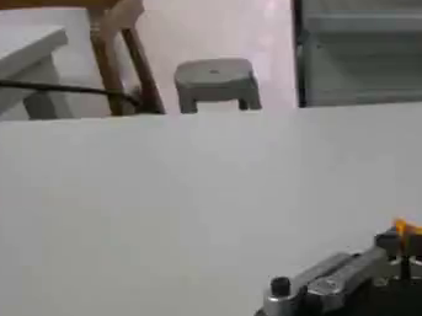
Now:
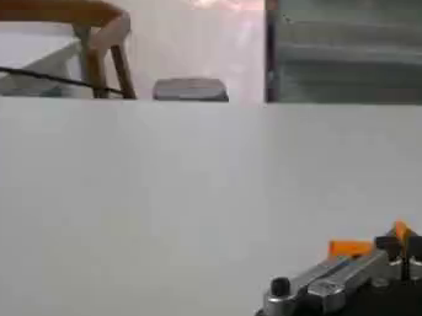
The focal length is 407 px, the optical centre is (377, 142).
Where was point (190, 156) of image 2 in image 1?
[182, 228]
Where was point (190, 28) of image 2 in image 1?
[210, 3]
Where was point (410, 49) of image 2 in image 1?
out of view
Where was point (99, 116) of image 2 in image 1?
[55, 150]
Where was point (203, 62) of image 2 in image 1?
[227, 39]
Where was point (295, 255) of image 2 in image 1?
out of view
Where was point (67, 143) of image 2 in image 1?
out of view
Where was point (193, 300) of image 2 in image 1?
out of view
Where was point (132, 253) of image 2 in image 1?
out of view
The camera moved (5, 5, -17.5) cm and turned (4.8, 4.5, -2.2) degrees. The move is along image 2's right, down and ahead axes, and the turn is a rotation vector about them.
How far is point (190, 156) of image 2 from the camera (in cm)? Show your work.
Same point in image 1: (182, 228)
Lens distortion: small
Without the rotation = (182, 228) rotated by (-4.8, -4.5, 2.2) degrees = (132, 260)
Disparity in y = 260 - 156 = 104 px
Pixels from centre = 260 - 142 = 118 px
Depth = (focal length · move down - pixels from centre · move ahead) / disparity = (407 · 5 - 118 · (-17.5)) / 104 = (2035 - (-2065)) / 104 = 4100 / 104 = 39.4 cm
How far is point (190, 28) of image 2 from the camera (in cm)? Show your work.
Same point in image 1: (210, 3)
Lens distortion: small
Without the rotation = (210, 3) rotated by (-4.8, -4.5, 2.2) degrees = (181, 29)
Disparity in x = 181 - 190 = -9 px, too small to triangulate
Depth by eye ≈ 164.7 cm
